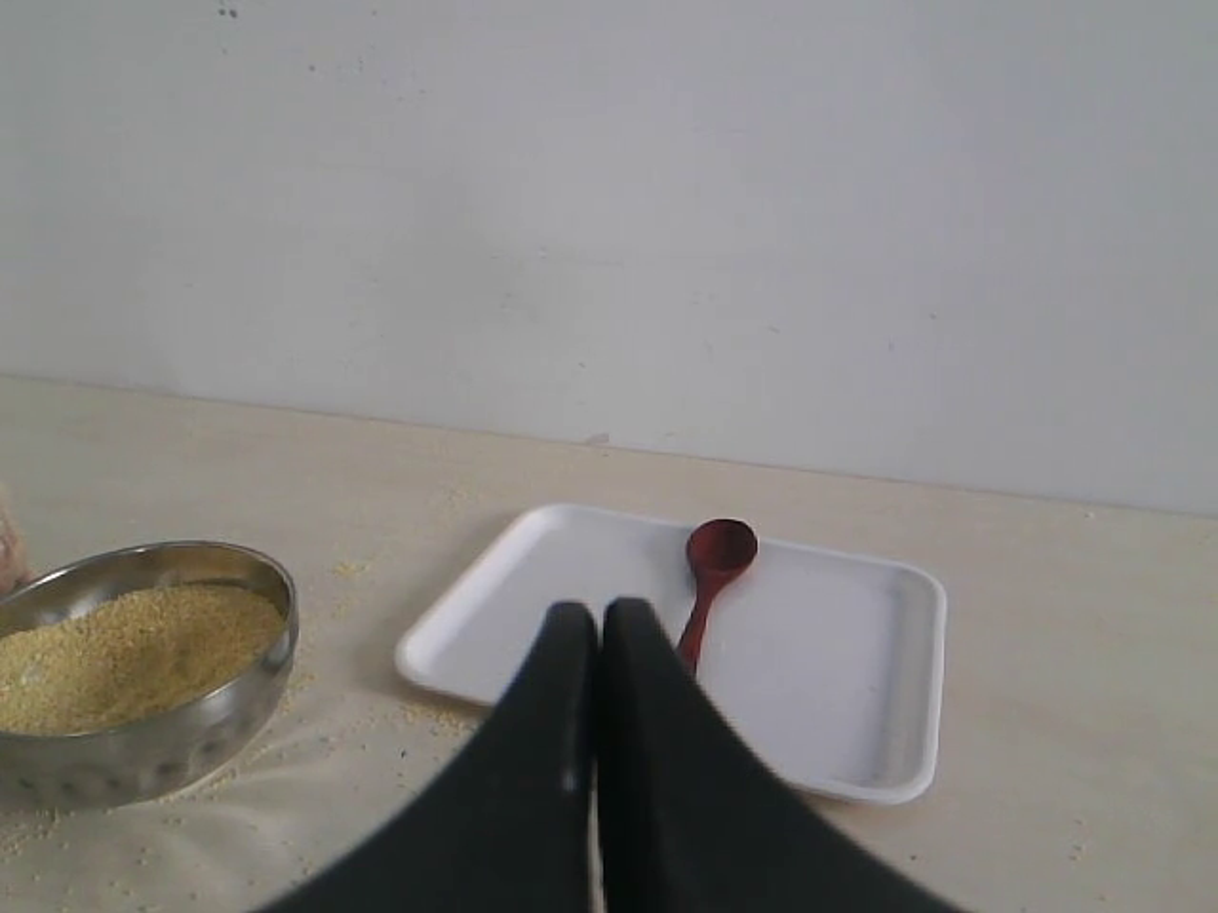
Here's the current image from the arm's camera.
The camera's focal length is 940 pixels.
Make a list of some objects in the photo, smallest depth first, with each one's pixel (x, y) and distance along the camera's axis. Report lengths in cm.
metal bowl: [160, 754], 36.3 cm
white tray: [828, 666], 48.6 cm
dark red spoon: [718, 552], 57.1 cm

